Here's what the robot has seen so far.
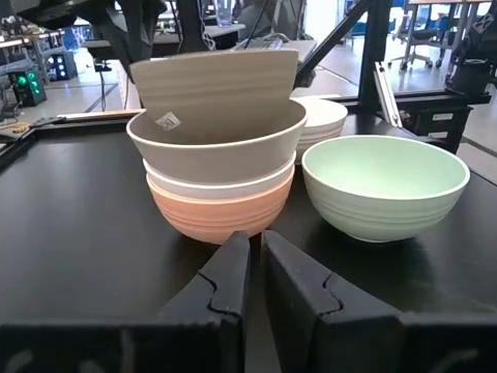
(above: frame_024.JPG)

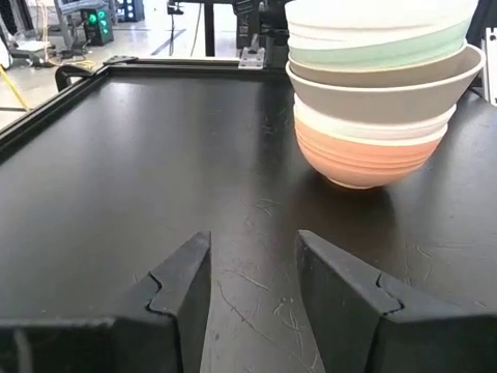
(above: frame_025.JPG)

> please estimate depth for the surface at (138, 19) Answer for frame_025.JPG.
It's 5474 mm away.
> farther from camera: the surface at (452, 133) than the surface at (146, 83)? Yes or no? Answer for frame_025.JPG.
no
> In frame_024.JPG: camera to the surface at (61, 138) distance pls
672 mm or so.
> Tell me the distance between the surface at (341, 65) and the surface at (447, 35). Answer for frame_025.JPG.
Somewhere around 71 mm.
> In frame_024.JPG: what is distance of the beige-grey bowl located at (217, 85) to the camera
About 253 mm.
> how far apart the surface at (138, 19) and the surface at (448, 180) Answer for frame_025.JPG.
approx 6155 mm
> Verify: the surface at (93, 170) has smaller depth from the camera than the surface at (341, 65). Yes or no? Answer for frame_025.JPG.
no
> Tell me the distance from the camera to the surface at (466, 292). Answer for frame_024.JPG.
Roughly 295 mm.
